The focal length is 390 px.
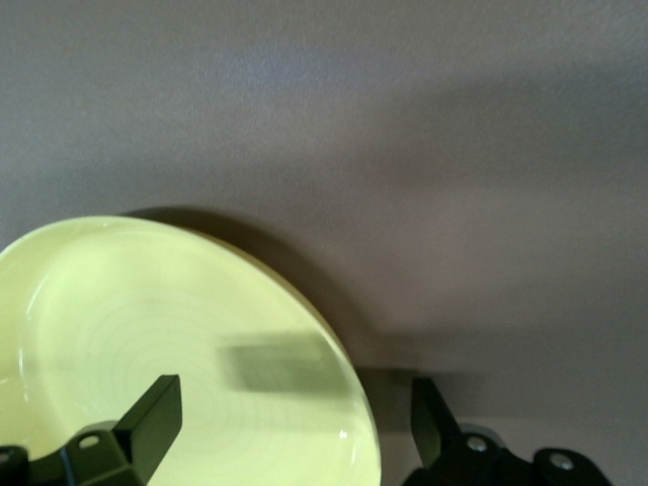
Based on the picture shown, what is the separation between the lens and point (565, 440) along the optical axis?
0.142 m

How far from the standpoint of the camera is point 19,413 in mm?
186

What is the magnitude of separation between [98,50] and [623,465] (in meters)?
0.236

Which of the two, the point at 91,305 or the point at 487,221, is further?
the point at 91,305

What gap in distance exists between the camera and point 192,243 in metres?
0.143

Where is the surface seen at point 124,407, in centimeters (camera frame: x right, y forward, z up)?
(-9.4, 18.1, -7.6)

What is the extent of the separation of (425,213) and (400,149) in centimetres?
2.2

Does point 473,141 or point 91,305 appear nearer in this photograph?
point 473,141

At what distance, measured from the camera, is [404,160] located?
4.86 inches

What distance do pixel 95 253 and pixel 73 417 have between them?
93 millimetres

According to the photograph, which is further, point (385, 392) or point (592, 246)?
point (385, 392)

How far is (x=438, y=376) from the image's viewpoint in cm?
14.4

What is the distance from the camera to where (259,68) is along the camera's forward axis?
12.4 centimetres

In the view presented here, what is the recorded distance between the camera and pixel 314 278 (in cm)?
14.3

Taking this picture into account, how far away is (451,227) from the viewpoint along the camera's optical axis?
4.99 inches

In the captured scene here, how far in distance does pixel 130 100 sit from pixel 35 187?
0.195ft

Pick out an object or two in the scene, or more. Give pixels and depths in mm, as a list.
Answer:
- yellow plate [153, 345]: 165 mm

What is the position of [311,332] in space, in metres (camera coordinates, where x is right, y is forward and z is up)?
(-0.006, 0.145, -0.032)
